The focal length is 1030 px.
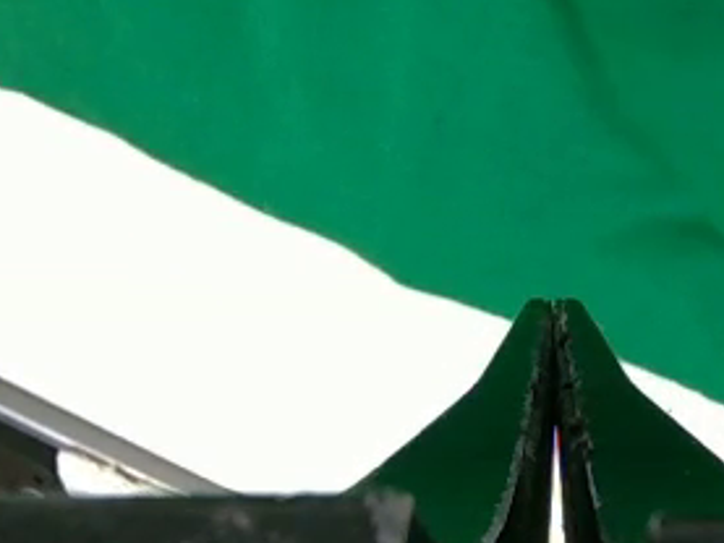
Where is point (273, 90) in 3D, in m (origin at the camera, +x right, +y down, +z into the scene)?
(-0.017, -0.036, 0.210)

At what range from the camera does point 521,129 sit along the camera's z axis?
187mm

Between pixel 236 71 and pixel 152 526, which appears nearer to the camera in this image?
pixel 152 526

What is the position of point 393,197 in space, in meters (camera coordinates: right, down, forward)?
(0.007, -0.015, 0.215)

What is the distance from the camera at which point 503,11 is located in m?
0.170

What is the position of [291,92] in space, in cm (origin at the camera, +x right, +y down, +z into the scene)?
(-1.4, -3.6, 20.8)

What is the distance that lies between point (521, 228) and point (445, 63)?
4.2 cm

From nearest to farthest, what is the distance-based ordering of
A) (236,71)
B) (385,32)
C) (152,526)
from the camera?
(152,526) → (385,32) → (236,71)

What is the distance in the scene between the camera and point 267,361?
0.360 metres

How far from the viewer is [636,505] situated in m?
0.077

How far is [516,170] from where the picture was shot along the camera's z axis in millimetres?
196

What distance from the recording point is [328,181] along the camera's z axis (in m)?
0.222

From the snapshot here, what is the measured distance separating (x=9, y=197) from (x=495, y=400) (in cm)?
29.1

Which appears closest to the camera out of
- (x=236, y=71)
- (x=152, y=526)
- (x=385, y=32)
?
(x=152, y=526)

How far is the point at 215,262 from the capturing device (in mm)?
332

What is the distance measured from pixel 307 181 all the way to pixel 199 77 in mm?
31

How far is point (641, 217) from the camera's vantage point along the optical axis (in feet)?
0.639

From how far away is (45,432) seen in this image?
0.478 meters

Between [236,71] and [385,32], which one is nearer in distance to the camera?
[385,32]

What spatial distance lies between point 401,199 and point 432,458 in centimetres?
12.7

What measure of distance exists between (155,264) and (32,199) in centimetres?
4.6

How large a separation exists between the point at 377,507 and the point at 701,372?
0.202 metres
